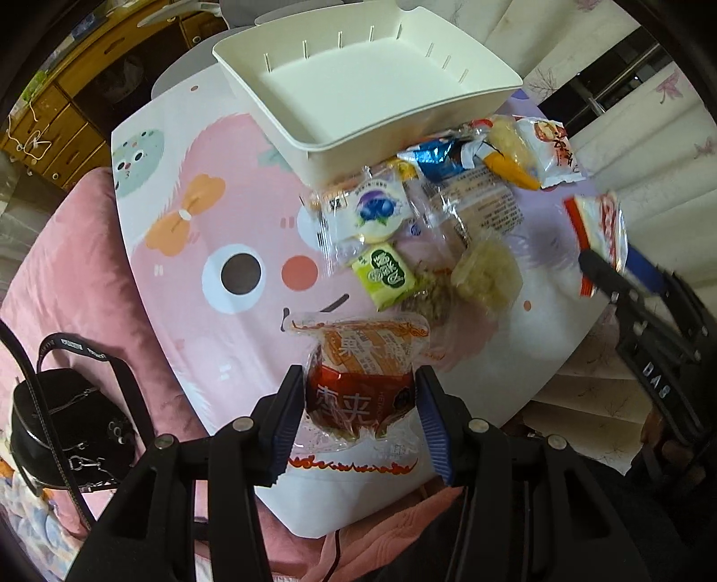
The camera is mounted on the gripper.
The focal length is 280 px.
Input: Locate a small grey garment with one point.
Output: not visible
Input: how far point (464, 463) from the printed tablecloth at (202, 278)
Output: 0.268 m
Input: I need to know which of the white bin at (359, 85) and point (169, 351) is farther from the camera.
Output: the white bin at (359, 85)
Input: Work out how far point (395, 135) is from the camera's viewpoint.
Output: 0.219 m
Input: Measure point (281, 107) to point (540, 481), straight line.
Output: 0.390 m
